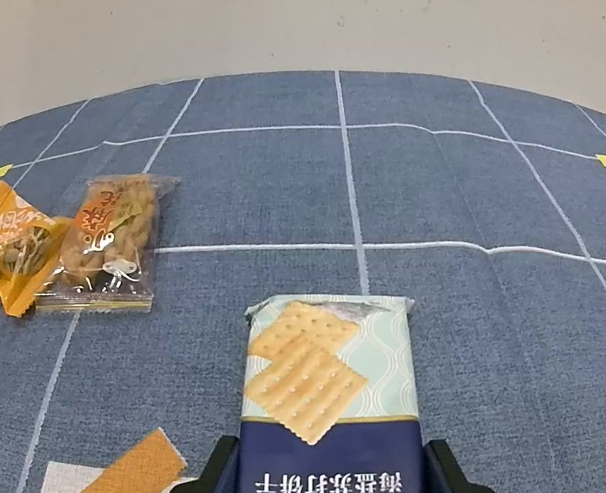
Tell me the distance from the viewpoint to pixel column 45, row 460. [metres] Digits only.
0.113
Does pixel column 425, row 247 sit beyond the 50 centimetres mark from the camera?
no
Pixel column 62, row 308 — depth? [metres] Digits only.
0.160
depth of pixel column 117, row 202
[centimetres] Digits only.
18.8
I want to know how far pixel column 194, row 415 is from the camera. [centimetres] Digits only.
12.7
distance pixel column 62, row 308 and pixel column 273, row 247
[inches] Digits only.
3.9
